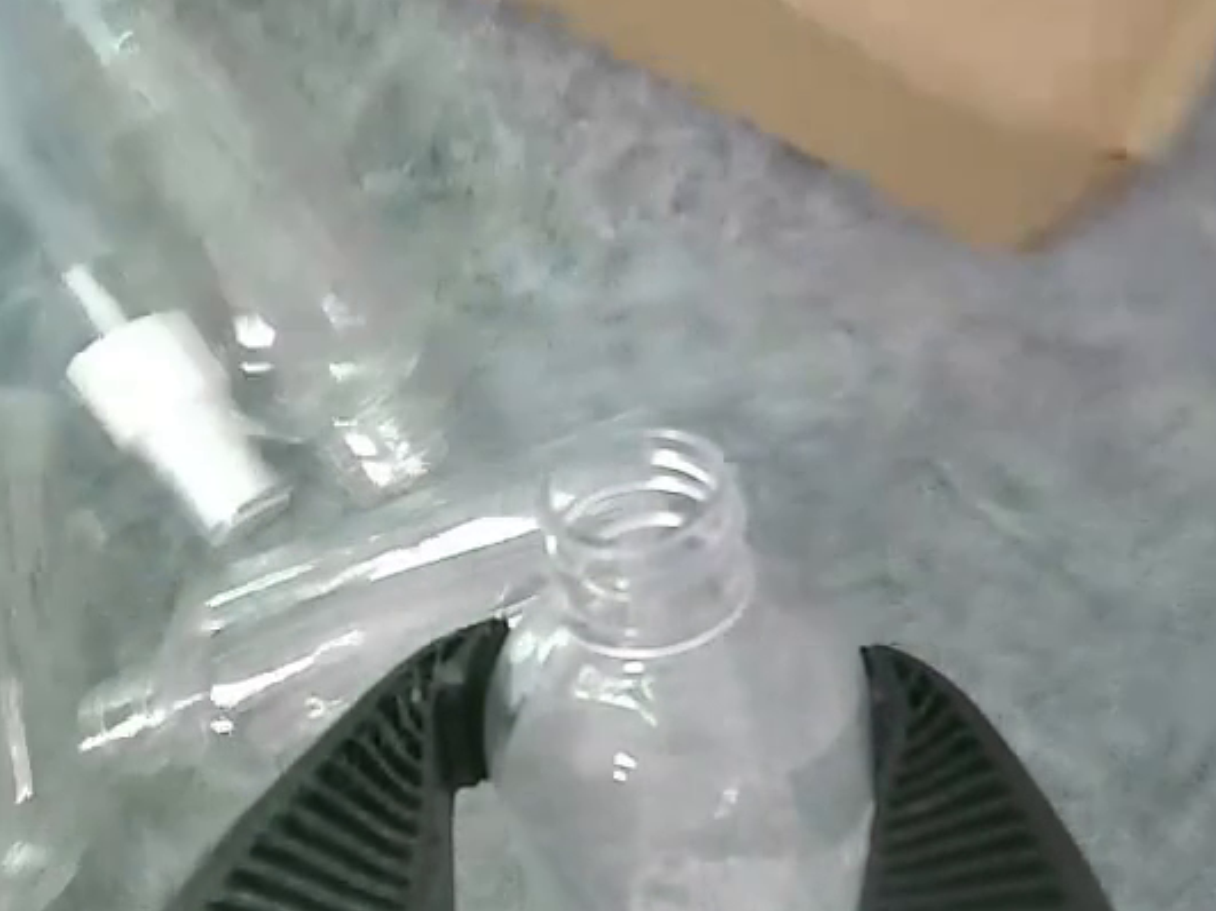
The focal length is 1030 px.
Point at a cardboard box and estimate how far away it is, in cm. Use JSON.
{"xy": [995, 85], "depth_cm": 20.8}
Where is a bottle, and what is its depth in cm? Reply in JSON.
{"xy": [678, 715], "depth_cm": 11.9}
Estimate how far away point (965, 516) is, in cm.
21.1
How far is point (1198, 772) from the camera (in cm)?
20.9
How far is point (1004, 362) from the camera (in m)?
0.211
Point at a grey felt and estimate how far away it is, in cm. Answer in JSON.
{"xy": [1079, 470], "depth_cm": 21.0}
